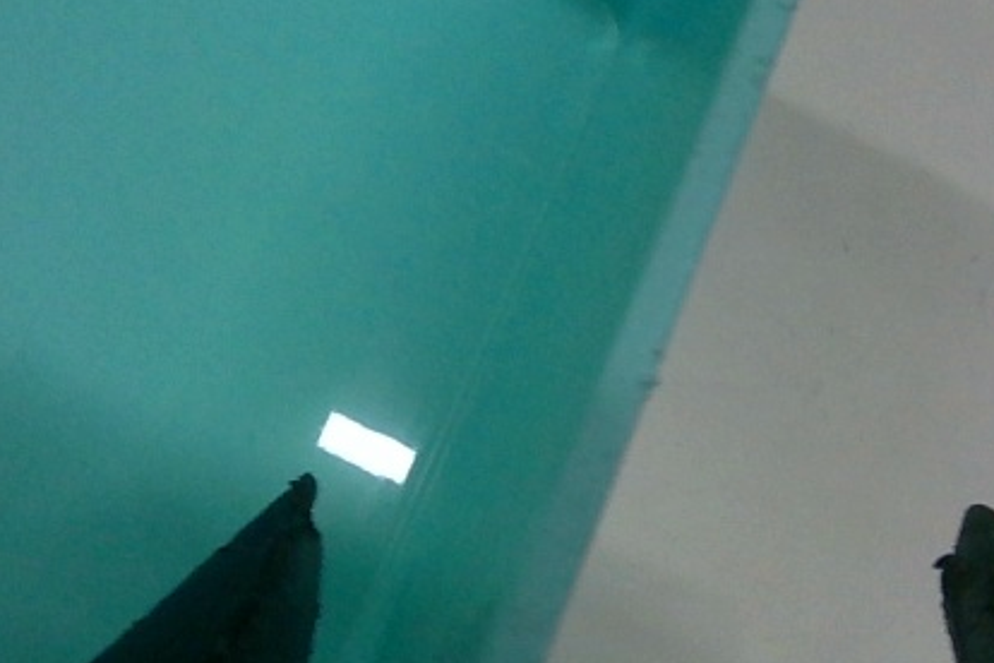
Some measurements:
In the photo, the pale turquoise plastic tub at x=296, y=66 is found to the left of the gripper.
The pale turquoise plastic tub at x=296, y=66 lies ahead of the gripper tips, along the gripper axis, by 9.5 cm.
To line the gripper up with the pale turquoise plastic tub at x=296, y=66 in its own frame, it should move 5.5 cm left and 2.1 cm up.
